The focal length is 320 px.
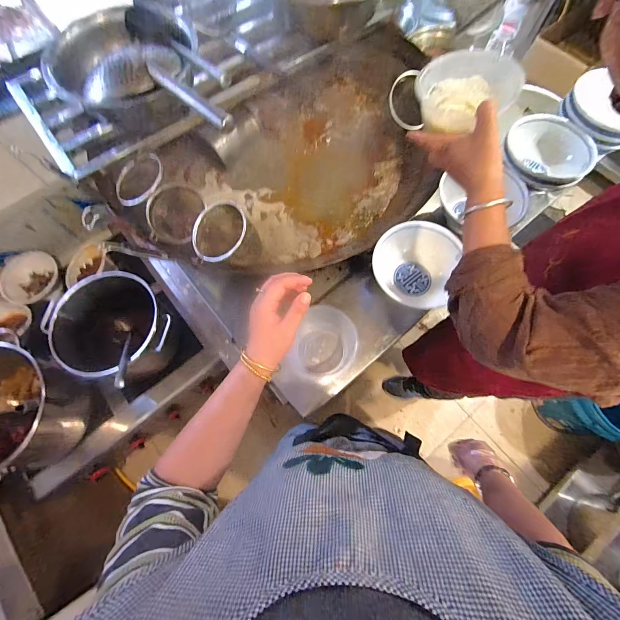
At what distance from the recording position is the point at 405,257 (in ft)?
2.418

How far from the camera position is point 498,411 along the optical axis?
1349 mm

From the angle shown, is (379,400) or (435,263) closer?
(435,263)

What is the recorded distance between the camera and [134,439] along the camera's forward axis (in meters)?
1.062

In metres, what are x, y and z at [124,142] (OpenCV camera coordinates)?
(-0.460, -0.416, 0.792)

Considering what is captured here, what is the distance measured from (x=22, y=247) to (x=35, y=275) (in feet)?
0.355

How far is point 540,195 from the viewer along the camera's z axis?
77.5cm

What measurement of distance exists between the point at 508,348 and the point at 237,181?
0.781m

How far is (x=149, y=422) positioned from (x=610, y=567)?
1.374 meters

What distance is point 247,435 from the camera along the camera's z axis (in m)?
1.305

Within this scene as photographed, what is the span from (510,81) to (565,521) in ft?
4.389

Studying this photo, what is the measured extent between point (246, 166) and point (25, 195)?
72.7 centimetres

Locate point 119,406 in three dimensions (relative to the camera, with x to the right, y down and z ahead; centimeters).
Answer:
(-60.2, 30.7, 100.8)

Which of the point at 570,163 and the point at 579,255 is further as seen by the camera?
the point at 570,163

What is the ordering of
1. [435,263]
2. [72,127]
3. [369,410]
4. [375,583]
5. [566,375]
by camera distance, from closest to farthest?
[375,583] → [566,375] → [435,263] → [72,127] → [369,410]

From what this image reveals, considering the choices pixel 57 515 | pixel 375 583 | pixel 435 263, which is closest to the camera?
pixel 375 583

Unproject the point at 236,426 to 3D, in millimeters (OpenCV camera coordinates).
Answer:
(-100, 160, 437)

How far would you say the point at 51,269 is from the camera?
1137 millimetres

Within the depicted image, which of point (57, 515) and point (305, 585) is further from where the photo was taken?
point (57, 515)

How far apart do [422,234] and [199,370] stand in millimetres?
817

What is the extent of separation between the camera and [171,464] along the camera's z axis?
0.398 metres

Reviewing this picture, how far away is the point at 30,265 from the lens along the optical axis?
1113 mm

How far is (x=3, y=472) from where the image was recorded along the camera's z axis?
2.498ft
